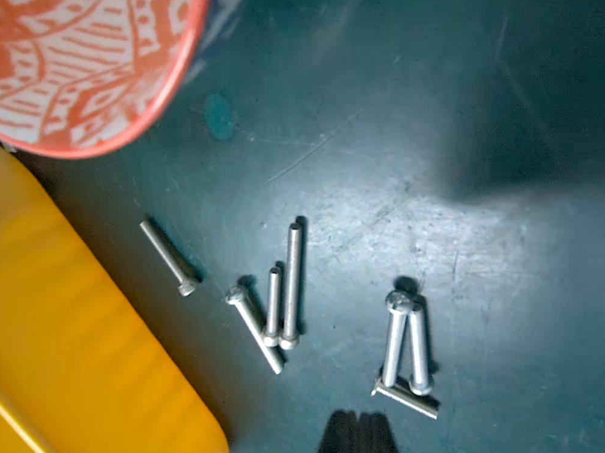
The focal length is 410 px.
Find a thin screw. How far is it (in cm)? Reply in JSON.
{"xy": [152, 234], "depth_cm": 17.7}
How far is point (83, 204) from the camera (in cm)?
19.3
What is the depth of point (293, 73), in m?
0.122
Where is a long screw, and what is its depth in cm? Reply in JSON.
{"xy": [398, 301], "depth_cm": 13.6}
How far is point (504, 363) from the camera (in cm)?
13.7
